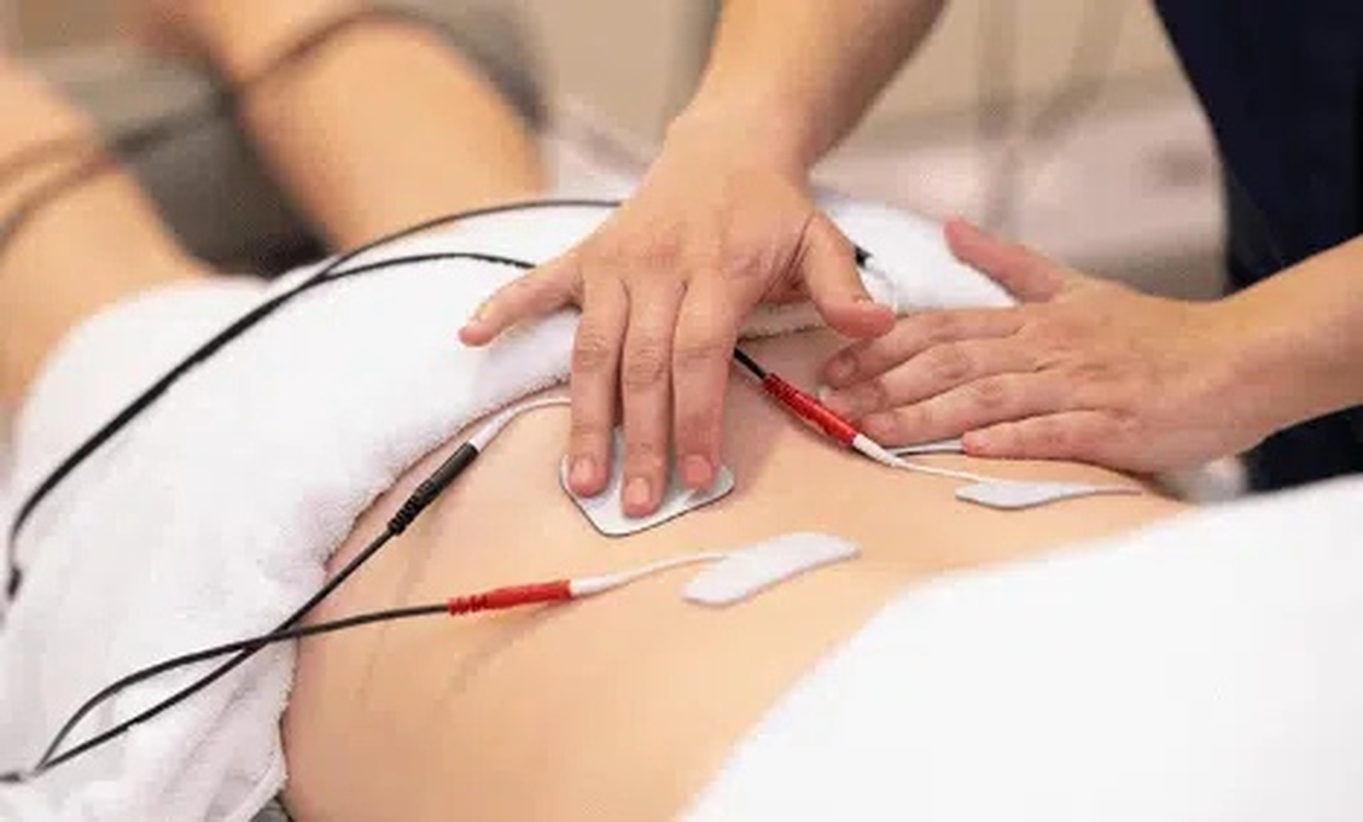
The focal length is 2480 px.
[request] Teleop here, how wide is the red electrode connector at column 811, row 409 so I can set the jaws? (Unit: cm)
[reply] 0.8 centimetres.
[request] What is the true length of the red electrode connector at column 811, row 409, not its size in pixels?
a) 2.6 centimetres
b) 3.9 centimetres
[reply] b
